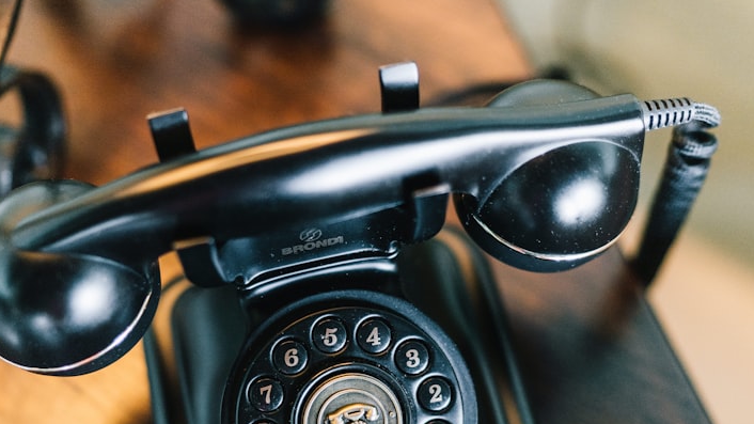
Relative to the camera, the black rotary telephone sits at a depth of 0.351 meters.
